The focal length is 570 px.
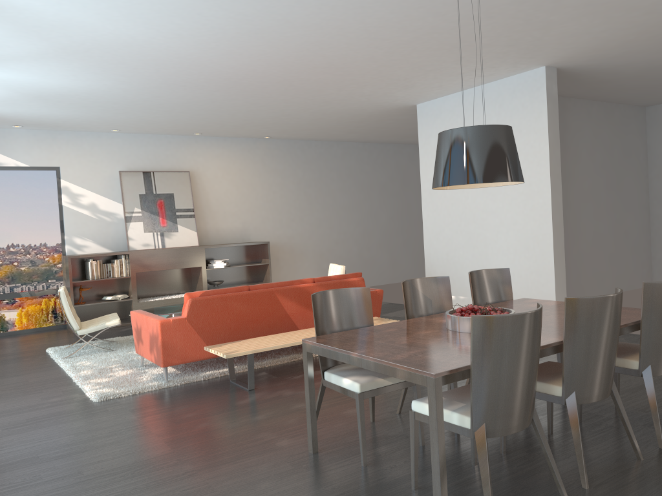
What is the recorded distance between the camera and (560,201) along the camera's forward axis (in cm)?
697

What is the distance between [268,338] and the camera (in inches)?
217

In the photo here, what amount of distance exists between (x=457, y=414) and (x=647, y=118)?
9.32 meters

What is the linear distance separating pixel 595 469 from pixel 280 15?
394cm

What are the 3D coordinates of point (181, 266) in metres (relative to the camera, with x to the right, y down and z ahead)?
(-2.47, 0.39, 9.52)

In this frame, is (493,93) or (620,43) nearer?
(620,43)

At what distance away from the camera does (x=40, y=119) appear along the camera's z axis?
26.8ft

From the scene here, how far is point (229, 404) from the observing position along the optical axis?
465 cm

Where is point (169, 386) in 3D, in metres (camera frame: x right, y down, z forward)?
(-1.49, 1.32, 5.28)

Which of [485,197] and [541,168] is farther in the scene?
[485,197]

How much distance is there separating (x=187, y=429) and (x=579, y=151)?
742 centimetres

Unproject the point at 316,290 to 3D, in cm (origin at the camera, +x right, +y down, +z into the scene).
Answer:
(-15, 51, 606)

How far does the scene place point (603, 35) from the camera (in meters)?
5.75

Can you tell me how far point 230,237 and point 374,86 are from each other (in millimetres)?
4594

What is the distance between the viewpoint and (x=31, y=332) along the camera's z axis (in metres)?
8.92

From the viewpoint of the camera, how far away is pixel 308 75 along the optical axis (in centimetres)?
662

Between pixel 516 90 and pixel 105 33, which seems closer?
pixel 105 33

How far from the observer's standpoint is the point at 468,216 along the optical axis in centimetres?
797

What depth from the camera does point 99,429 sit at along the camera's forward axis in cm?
423

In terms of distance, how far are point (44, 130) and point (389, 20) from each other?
643 centimetres

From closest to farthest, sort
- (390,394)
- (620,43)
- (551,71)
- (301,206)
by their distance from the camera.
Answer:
1. (390,394)
2. (620,43)
3. (551,71)
4. (301,206)

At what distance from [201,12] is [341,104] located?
4.02 m

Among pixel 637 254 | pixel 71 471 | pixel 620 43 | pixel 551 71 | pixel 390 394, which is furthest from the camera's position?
pixel 637 254
